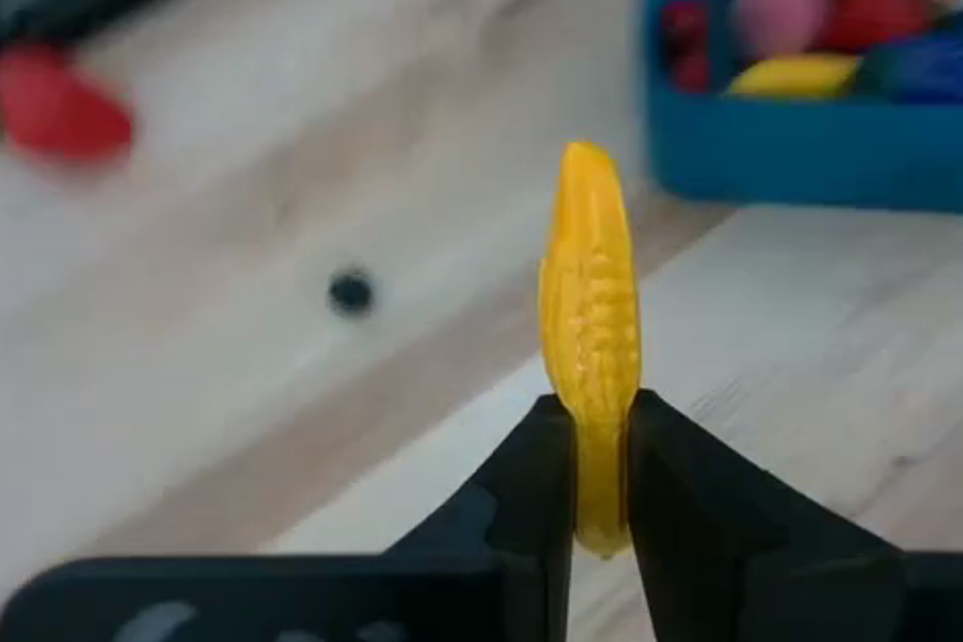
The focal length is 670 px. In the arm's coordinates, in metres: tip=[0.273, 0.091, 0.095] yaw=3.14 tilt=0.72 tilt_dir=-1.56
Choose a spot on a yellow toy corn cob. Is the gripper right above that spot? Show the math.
Yellow toy corn cob: at (590, 327)
Going straight down, the gripper lands at: (594, 422)
Gap right in the picture: about -0.001 m
Gap up in the picture: about 0.012 m
Picture right, in the arm's axes = (cos(yaw), sin(yaw)) = (cos(3.14), sin(3.14)) = (-1.000, 0.002)
Picture up, in the arm's axes = (-sin(yaw), cos(yaw)) = (-0.002, -1.000)
Move = gap right * picture right + gap up * picture up = -0.001 * (-1.000, 0.002) + 0.012 * (-0.002, -1.000) = (0.001, -0.012) m
Goal = tip + move = (0.273, 0.091) + (0.001, -0.012) = (0.274, 0.079) m
Length of the move = sqrt(0.001^2 + (-0.012)^2) = 0.012 m
Lined up (within 0.02 m)? 0.012 < 0.02, so yes
